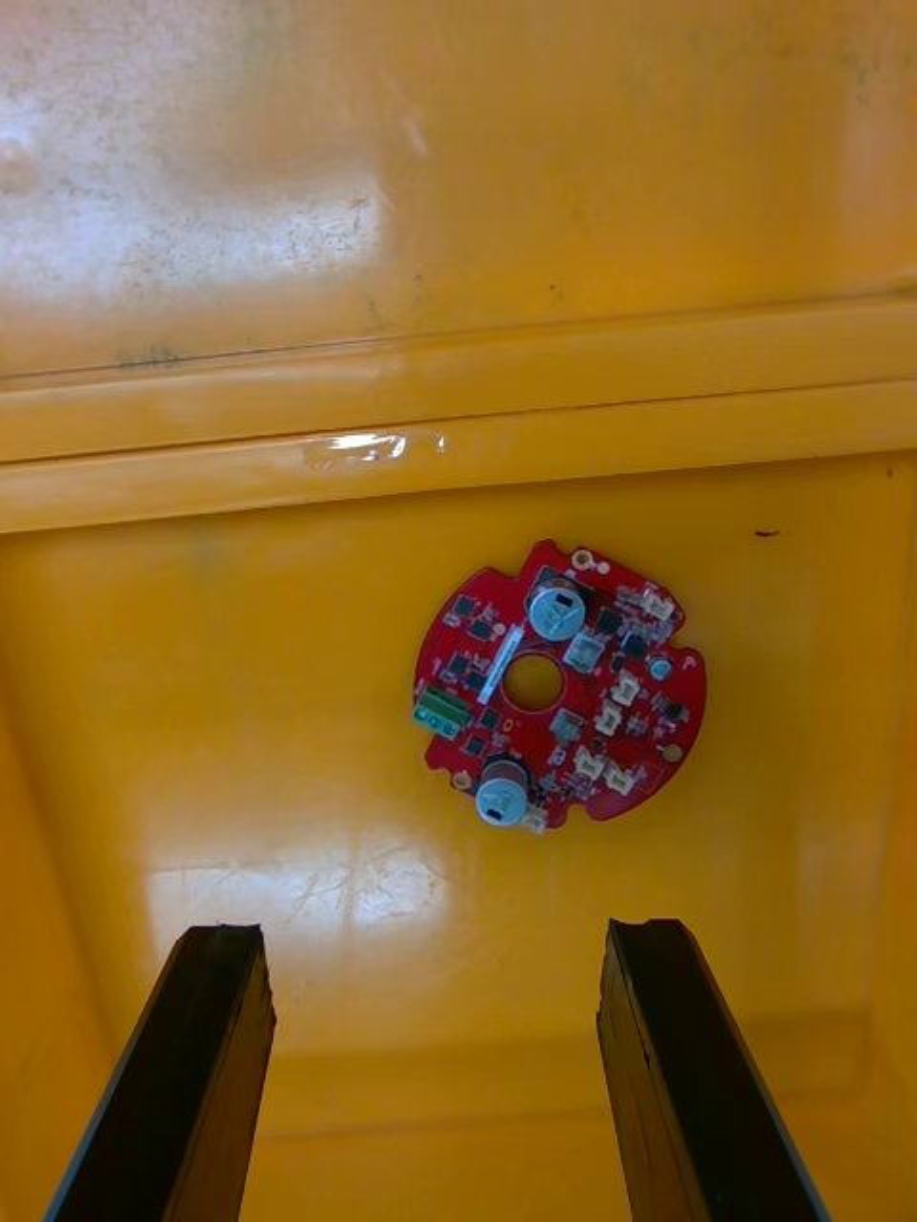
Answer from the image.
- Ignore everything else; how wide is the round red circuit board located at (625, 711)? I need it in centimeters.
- 9.1 cm wide.
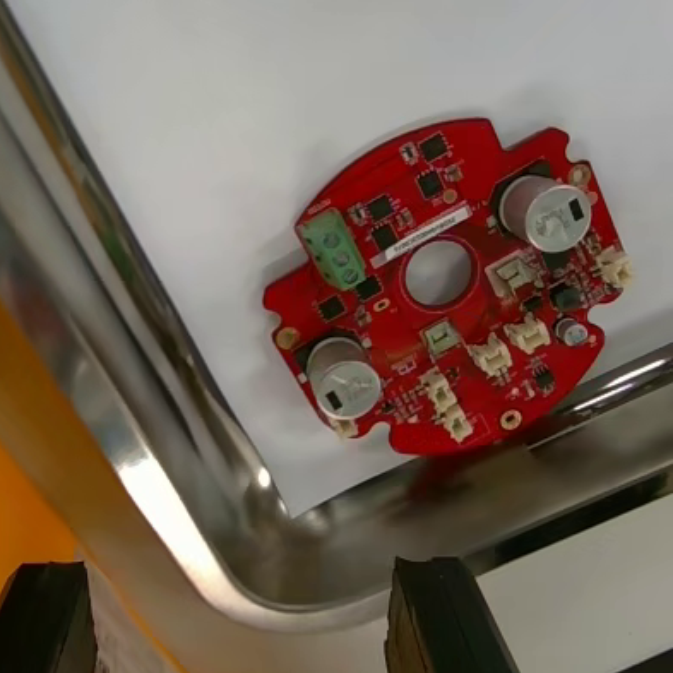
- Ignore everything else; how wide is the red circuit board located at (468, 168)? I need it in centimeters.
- 9.1 cm wide.
